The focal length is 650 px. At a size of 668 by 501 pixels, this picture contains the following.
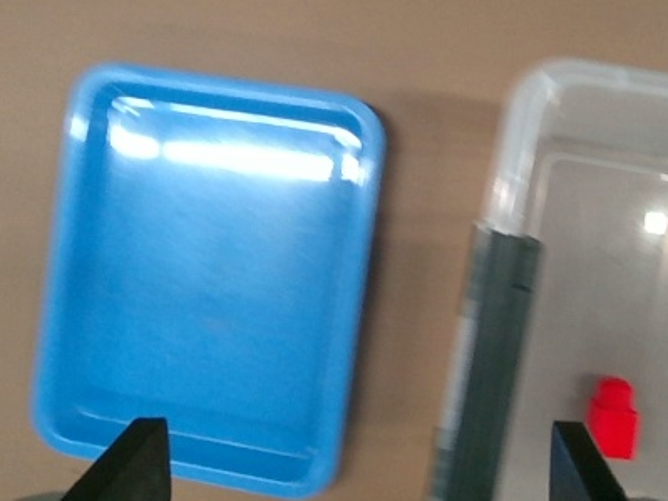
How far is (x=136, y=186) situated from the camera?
0.578 m

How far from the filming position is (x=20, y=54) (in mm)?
589

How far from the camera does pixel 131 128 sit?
57.4cm

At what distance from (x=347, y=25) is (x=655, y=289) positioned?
333 mm

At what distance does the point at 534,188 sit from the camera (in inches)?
20.17

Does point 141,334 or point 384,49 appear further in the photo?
point 141,334

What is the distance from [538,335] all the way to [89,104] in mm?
417

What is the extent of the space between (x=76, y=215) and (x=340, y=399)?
0.269m

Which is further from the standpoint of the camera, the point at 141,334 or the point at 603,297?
the point at 141,334

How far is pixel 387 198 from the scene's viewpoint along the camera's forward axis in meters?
0.539

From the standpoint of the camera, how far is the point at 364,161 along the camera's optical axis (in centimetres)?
52.3

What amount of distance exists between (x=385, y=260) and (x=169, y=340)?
0.202 metres

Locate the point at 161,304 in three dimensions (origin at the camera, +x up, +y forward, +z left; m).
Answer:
(-0.046, 0.584, 0.148)

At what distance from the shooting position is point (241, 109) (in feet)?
1.803

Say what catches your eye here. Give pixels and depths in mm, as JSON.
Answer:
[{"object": "blue tray", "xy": [203, 275], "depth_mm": 574}]

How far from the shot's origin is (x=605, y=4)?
493 mm

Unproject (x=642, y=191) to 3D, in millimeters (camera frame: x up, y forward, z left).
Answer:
(47, 497, -248)
